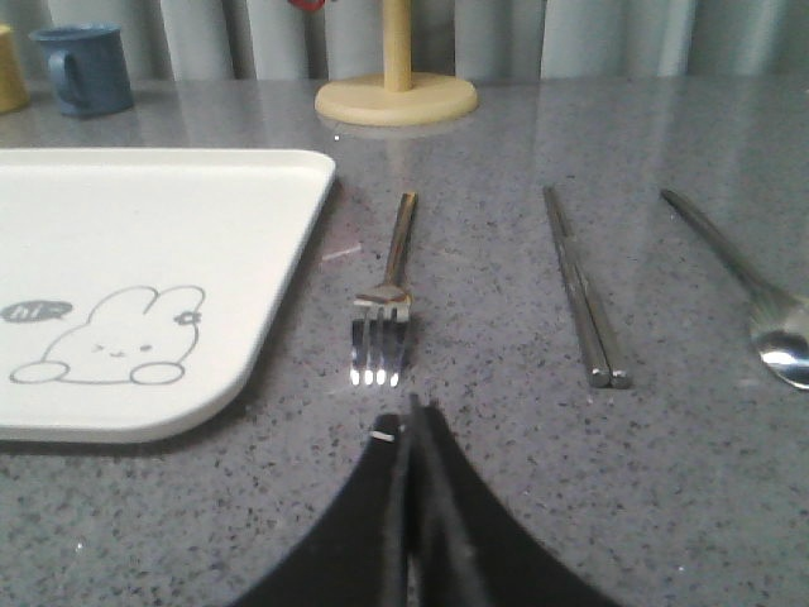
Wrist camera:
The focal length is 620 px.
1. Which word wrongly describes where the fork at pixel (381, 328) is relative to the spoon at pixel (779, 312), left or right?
right
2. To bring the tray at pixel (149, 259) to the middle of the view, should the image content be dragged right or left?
right
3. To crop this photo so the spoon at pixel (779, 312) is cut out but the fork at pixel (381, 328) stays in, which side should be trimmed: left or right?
right
